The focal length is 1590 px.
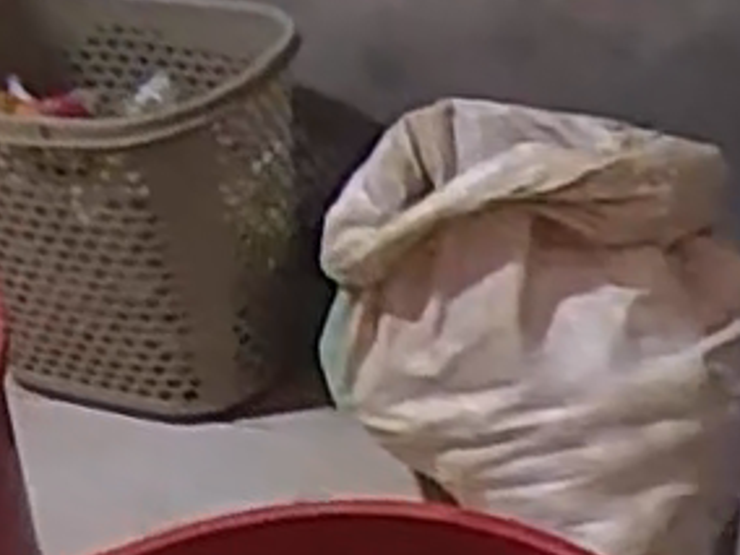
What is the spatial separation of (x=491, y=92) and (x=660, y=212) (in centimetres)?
30.6

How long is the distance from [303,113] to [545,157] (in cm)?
43.9

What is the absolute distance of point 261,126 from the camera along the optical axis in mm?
1595

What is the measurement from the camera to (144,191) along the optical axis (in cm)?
155.1

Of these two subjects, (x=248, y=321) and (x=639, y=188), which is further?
(x=248, y=321)

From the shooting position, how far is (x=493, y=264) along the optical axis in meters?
1.401

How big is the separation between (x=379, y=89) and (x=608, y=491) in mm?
541

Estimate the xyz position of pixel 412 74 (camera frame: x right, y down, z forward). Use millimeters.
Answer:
(46, -218, 1710)

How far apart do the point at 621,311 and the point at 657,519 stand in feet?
0.638

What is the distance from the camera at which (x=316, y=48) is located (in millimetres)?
1712

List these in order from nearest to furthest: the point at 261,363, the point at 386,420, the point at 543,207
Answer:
the point at 543,207 < the point at 386,420 < the point at 261,363

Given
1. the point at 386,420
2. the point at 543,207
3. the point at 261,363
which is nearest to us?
the point at 543,207

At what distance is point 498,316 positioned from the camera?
4.634 feet

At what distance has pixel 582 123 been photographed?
61.77 inches

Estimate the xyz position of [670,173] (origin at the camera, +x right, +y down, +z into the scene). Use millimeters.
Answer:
(278, -96, 1452)

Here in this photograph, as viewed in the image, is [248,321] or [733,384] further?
[248,321]

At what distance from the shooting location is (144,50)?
1.725 m

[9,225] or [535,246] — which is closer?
[535,246]

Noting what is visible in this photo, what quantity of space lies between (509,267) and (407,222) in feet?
0.341

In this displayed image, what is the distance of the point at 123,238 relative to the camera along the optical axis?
1598 millimetres

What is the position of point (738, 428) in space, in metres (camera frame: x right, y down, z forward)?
(0.327, 0.134, 1.393)

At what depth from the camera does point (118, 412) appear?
5.558 feet

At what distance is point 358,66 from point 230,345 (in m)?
0.334
